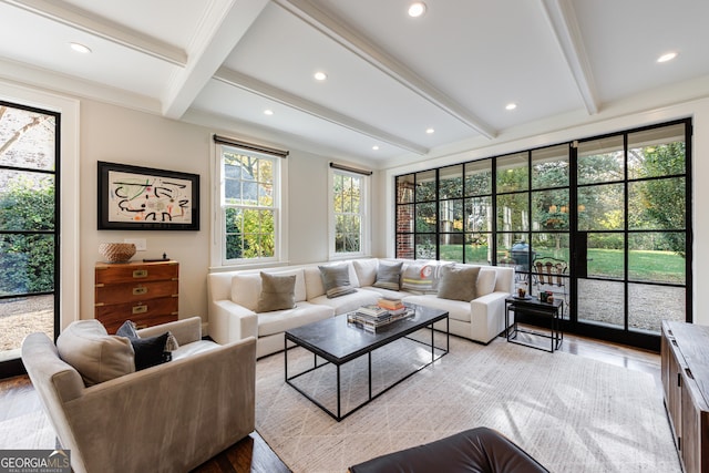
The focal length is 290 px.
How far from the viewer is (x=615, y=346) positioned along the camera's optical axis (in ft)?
10.6

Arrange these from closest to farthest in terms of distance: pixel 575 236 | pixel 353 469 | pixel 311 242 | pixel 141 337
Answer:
pixel 353 469
pixel 141 337
pixel 575 236
pixel 311 242

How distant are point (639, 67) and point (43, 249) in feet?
18.6

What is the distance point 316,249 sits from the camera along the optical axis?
4.63 m

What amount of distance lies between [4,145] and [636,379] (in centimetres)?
587

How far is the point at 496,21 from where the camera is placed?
197 centimetres

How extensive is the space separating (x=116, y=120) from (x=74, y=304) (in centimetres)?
182

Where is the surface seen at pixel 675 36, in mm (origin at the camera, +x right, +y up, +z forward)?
(2394, 1497, 2139)

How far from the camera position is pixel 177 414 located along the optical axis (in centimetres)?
148

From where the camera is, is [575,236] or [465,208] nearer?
[575,236]

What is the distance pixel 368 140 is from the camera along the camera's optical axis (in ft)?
14.3

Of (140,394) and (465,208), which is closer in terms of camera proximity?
(140,394)

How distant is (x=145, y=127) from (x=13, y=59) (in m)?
0.95

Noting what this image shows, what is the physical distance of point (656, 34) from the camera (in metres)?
2.12

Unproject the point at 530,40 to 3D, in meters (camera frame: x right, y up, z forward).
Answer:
(1.33, 1.48, 2.17)

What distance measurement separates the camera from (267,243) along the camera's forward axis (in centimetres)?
414

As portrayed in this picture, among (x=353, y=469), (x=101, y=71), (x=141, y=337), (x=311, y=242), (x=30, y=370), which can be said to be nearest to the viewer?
(x=353, y=469)

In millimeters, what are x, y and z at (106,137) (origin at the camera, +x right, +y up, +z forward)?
(-2451, 976, 2836)

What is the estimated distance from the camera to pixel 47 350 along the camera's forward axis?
1.35 meters

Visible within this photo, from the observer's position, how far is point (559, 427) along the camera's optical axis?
191cm

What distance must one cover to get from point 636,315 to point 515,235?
1530mm

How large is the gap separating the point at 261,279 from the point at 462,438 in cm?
265

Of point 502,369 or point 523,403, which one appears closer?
point 523,403
